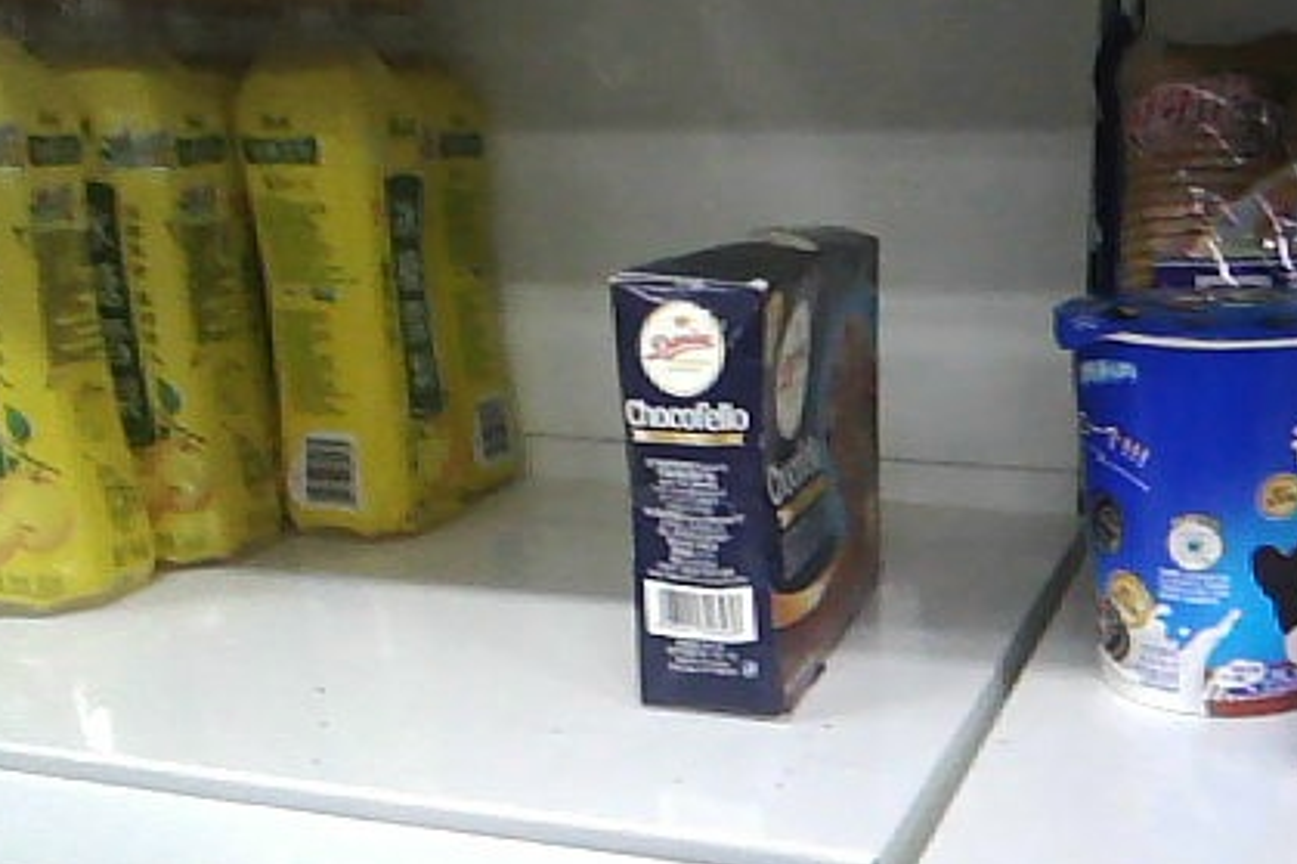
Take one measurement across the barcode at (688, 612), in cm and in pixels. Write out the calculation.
True size ≈ 3.1 cm
Edge pixels: (644, 611), (752, 615)
Size in the image = √((752 − 644)² + (615 − 611)²) = 108 px
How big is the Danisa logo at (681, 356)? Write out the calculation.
True size ≈ 2.3 cm
Edge pixels: (681, 301), (681, 394)
Size in the image = 394 − 301 = 93 px
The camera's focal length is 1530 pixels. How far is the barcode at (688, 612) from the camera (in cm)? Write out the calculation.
Depth = focal length × true size ÷ size in the image = 1530 × 3.1 ÷ 108 = 43.9 cm
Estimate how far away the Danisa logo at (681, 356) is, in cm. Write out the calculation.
Depth = focal length × true size ÷ size in the image = 1530 × 2.3 ÷ 93 = 37.8 cm
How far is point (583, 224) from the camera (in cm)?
67.4
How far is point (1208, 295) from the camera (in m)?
0.448
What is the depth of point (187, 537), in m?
0.559
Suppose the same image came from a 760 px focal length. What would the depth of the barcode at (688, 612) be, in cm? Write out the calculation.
Depth = focal length × true size ÷ size in the image = 760 × 3.1 ÷ 108 = 21.8 cm
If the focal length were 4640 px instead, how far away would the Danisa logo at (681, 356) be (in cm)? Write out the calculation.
Depth = focal length × true size ÷ size in the image = 4640 × 2.3 ÷ 93 = 114.8 cm
